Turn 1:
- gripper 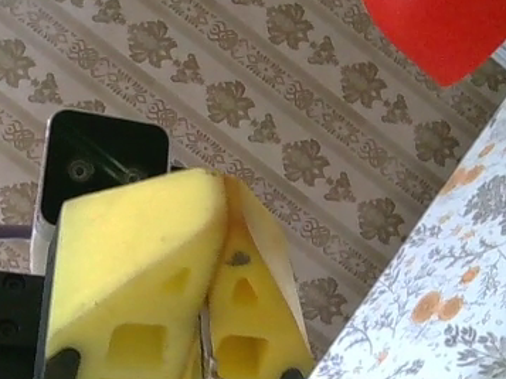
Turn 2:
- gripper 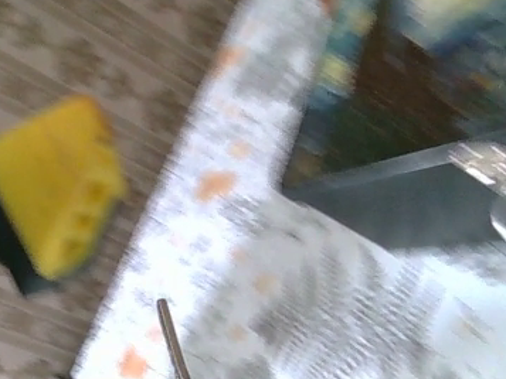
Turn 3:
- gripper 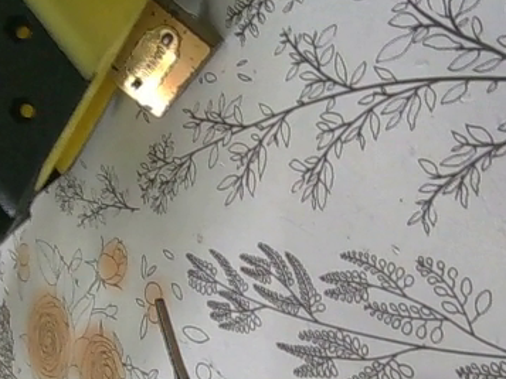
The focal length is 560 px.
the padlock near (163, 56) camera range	16.6 centimetres.
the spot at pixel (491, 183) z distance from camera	11.0 centimetres.
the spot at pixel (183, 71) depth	16.6 centimetres.
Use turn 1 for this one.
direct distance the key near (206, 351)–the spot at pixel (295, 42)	75.4 centimetres.
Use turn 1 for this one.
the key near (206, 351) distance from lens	9.5 centimetres.
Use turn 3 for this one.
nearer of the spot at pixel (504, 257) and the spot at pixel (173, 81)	The spot at pixel (504, 257).
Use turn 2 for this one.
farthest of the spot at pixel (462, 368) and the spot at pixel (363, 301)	The spot at pixel (363, 301).
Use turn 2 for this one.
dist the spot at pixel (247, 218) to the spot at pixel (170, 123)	36.1 centimetres.
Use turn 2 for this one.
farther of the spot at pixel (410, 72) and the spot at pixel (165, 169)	The spot at pixel (165, 169).
